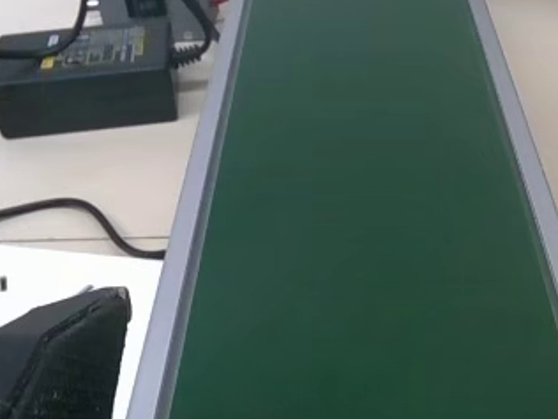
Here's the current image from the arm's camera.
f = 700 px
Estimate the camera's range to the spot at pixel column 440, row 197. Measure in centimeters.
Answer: 18
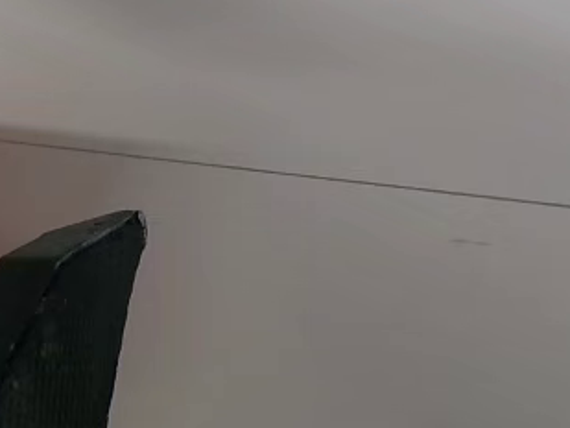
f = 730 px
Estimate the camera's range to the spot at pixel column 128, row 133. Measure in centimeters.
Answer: 29
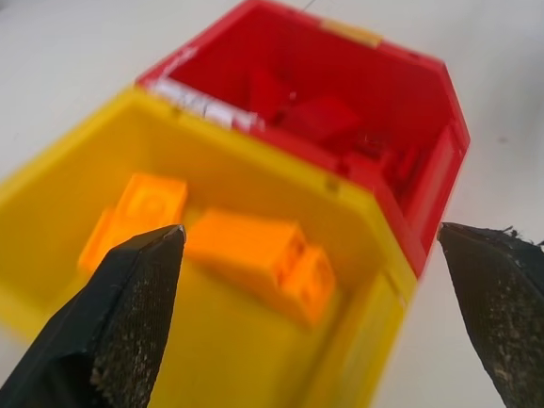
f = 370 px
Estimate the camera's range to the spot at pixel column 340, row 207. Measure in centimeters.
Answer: 17
